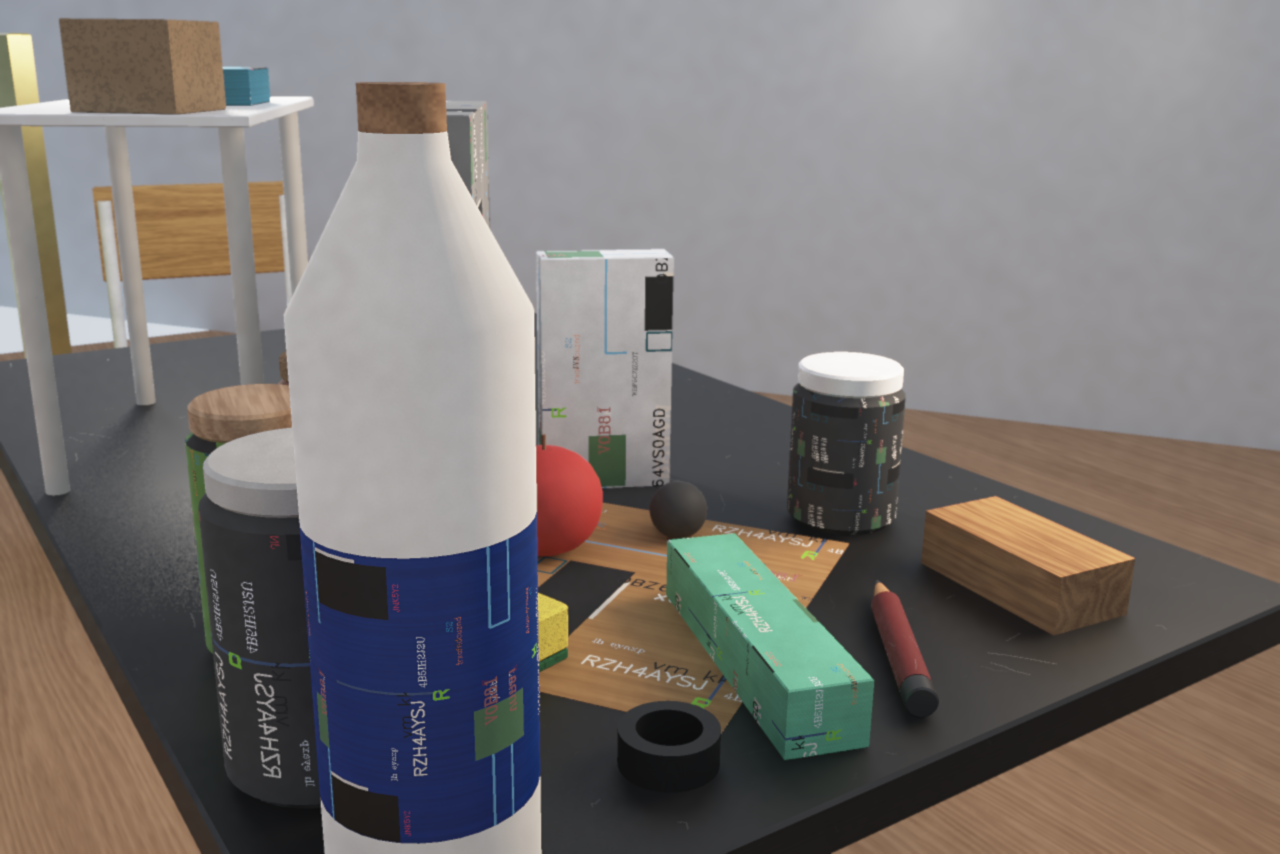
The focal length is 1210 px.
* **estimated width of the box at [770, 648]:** 56 mm.
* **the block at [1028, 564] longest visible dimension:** 132 mm.
